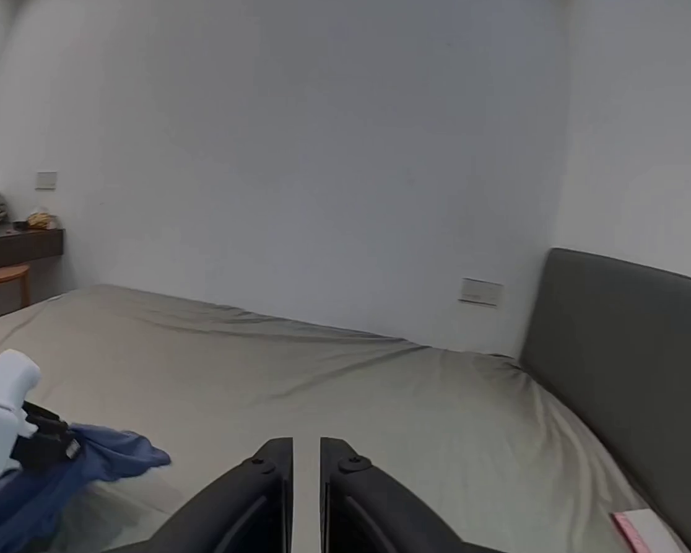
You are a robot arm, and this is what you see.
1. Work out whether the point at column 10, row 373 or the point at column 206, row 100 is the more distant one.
The point at column 206, row 100
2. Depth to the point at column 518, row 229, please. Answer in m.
About 1.34 meters
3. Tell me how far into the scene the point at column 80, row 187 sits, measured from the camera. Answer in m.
About 1.37 meters
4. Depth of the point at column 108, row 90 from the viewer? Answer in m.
About 1.29 meters
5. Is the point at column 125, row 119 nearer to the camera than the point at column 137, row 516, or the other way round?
The point at column 137, row 516
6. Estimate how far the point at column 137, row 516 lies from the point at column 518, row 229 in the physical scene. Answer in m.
About 1.50 meters
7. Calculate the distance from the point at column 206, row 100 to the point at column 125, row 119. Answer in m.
About 0.43 meters
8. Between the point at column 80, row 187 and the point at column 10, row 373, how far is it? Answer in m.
About 1.64 meters
